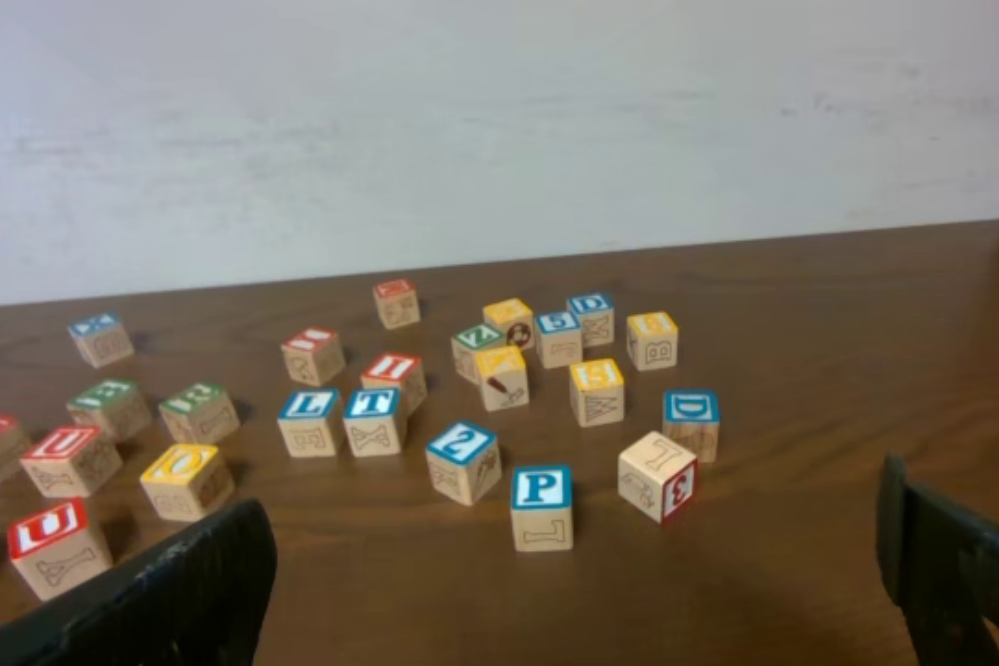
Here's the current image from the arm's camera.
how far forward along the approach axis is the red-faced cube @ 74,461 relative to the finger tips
20.5 cm
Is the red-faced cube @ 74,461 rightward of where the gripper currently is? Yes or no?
no
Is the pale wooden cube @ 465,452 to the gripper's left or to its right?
left
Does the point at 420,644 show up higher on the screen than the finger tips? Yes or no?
no
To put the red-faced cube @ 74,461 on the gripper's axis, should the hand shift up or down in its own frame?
down
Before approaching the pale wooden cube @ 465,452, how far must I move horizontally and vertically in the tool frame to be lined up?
left by 5.7 cm, down by 12.4 cm
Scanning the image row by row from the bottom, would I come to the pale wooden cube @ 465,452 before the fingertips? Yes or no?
no
